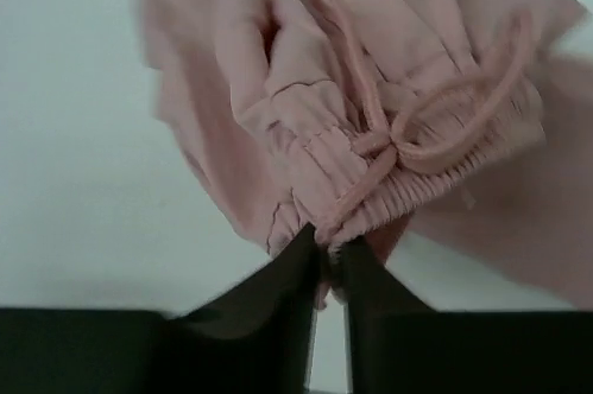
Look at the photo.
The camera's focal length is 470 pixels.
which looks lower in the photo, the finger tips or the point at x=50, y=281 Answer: the point at x=50, y=281
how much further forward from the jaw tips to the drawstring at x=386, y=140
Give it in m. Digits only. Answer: 0.016
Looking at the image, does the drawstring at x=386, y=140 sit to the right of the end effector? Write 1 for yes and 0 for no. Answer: 1
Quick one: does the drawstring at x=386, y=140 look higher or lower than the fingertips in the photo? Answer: higher
